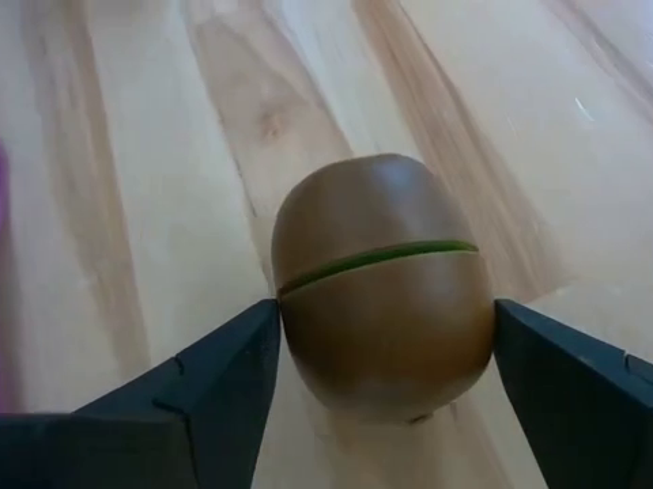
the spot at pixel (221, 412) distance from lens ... 0.069 metres
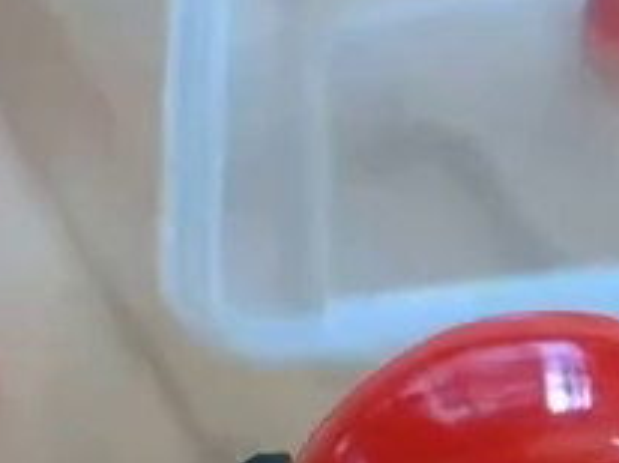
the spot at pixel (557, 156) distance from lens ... 0.303 metres
